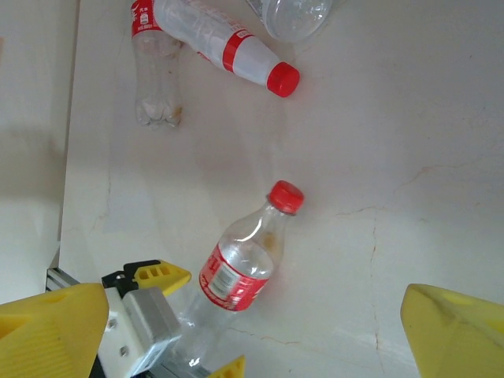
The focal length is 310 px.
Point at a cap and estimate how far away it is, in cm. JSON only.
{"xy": [284, 76], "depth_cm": 29.3}
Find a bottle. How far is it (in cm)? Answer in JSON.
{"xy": [219, 38], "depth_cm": 31.8}
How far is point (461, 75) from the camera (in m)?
0.23
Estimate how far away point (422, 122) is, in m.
0.24
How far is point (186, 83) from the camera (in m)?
0.42
